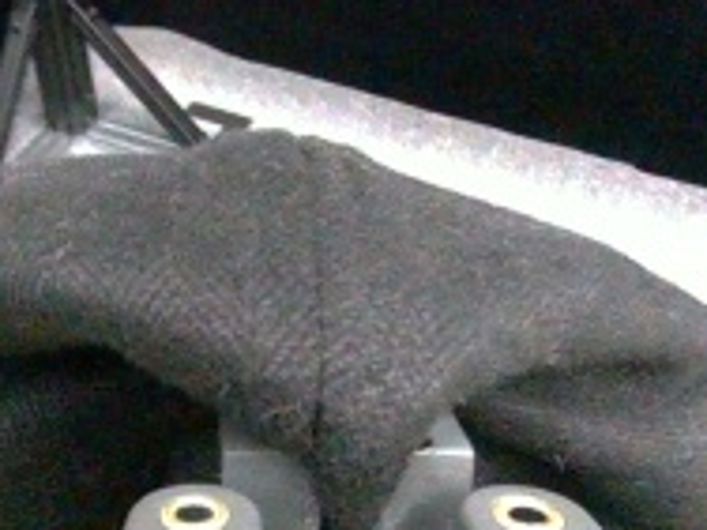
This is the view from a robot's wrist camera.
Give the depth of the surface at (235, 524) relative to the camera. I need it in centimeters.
7 centimetres
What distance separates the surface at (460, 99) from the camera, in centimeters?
150 centimetres
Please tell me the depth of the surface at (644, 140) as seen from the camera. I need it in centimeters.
142 centimetres
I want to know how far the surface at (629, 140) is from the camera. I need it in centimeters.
144 centimetres
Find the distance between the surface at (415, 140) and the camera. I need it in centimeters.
153 centimetres
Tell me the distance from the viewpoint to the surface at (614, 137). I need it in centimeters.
144 centimetres
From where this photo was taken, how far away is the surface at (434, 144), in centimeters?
152 centimetres
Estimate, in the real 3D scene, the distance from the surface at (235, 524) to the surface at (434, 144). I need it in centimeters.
148 centimetres
